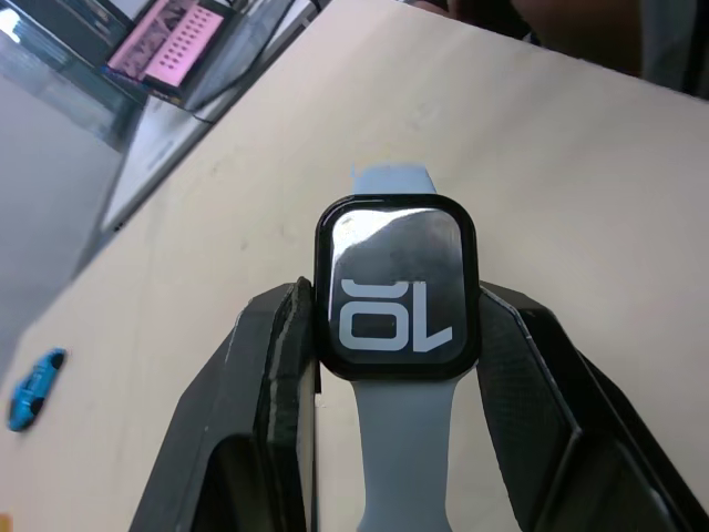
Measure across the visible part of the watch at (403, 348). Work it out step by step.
Physical size ~ 3.1 cm
Endpoints: (319, 350), (479, 347)
Apparent size = sqrt((479 - 319)**2 + (350 - 347)**2) = 160 px
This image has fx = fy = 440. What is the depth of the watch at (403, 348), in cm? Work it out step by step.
Depth = focal length * physical size / apparent size = 440 * 3.1 / 160 = 8.5 cm
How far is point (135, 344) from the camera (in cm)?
41.6
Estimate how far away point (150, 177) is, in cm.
96.3
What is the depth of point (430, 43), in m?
0.343
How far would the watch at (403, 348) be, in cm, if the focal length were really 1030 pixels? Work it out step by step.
Depth = focal length * physical size / apparent size = 1030 * 3.1 / 160 = 20.0 cm
